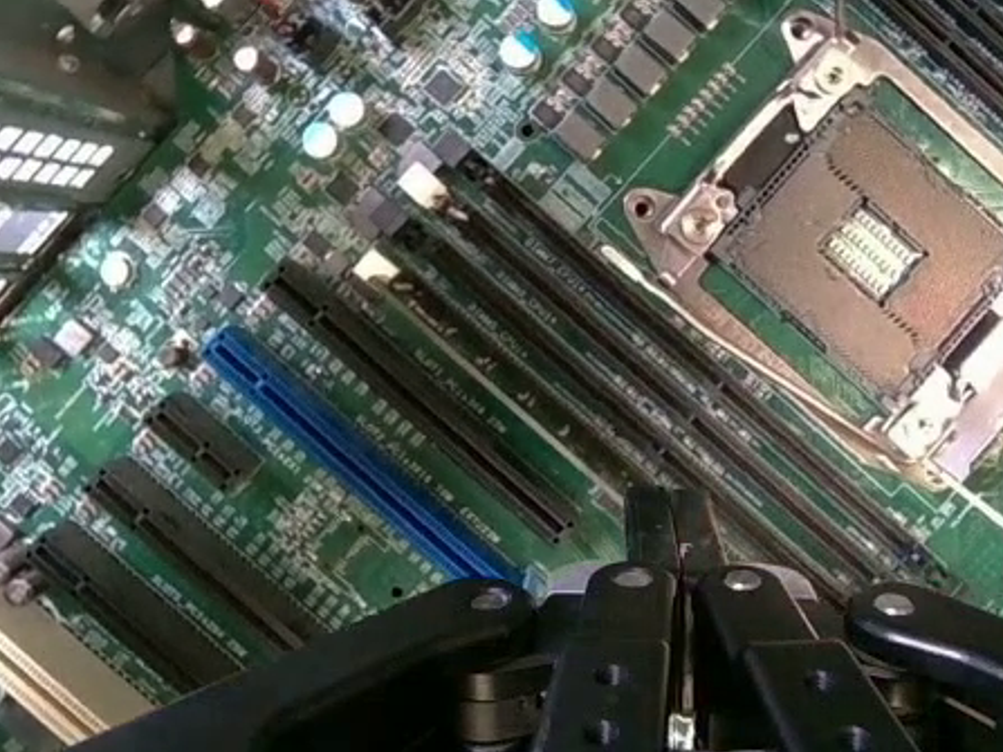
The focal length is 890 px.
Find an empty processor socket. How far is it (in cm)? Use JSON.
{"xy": [869, 245], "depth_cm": 20.8}
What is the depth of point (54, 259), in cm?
20.7
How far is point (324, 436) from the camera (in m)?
0.198
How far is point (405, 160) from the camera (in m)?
0.201
